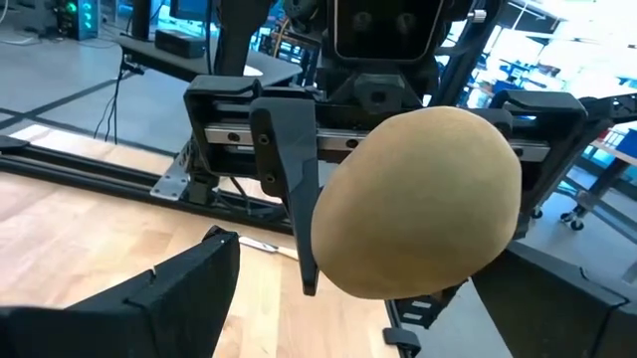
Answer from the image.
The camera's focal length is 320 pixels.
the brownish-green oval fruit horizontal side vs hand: right
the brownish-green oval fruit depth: 73 mm
